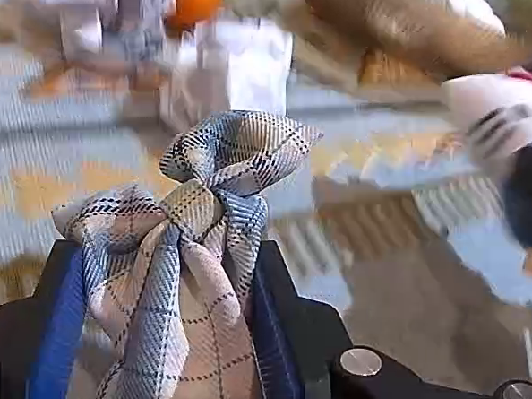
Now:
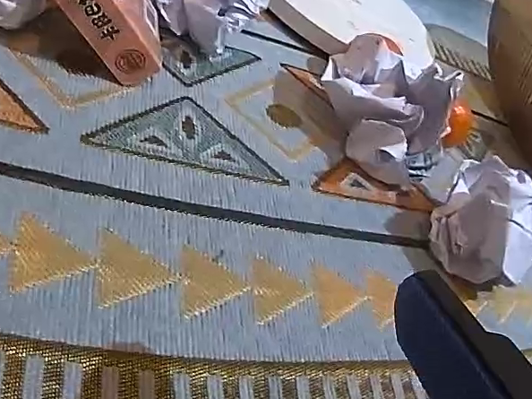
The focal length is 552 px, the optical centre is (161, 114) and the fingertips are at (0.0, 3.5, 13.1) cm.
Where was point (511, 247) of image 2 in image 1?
[240, 100]
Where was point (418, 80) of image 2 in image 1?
out of view
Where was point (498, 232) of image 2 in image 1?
[219, 89]
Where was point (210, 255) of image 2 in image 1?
out of view
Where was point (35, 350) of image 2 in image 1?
out of view
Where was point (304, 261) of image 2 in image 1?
[2, 164]
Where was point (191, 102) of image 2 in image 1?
out of view
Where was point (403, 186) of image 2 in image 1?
[133, 70]
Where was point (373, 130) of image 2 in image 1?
[73, 22]
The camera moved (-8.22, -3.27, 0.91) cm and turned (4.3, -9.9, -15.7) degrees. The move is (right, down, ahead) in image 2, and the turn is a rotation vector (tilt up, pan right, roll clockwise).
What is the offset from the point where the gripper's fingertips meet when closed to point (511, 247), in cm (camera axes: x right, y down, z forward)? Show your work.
In image 1: (240, 100)
Lens distortion: too large to triangulate
Depth ≈ 18.8 cm
Right of the camera ≈ 14.4 cm
Down from the camera ≈ 5.5 cm
From the fingertips = (right, down, depth) - fingertips = (14.4, 5.5, 18.8) - (0.0, 3.5, 13.1) = (14.4, 2.0, 5.7) cm
Would closing now pinch that exact spot? no
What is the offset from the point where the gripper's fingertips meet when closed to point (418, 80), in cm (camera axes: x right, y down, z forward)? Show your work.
In image 1: out of view, so can't triangulate
Depth ≈ 23.2 cm
Right of the camera ≈ 11.8 cm
Down from the camera ≈ -1.5 cm
From the fingertips = (right, down, depth) - fingertips = (11.8, -1.5, 23.2) - (0.0, 3.5, 13.1) = (11.8, -5.0, 10.1) cm
Would closing now pinch that exact spot? no
